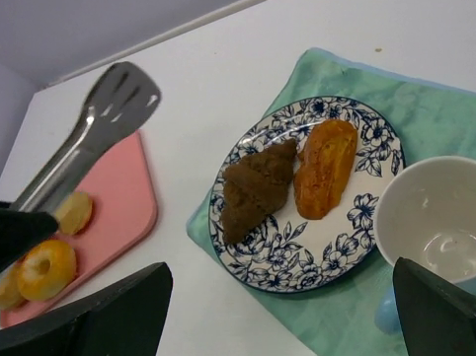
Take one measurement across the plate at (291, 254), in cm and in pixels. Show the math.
True span ≈ 21.2 cm
Edge pixels: (266, 291), (337, 96)
Span in pixels = √((337 − 266)² + (291 − 96)²) = 208 px
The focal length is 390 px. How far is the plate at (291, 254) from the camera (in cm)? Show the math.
Depth = focal length × true span ÷ span in pixels = 390 × 21.2 ÷ 208 = 39.8 cm
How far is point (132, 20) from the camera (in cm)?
69.5
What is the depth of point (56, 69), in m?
0.83
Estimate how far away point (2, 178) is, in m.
0.76
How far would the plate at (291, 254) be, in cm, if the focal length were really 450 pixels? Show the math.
Depth = focal length × true span ÷ span in pixels = 450 × 21.2 ÷ 208 = 45.9 cm
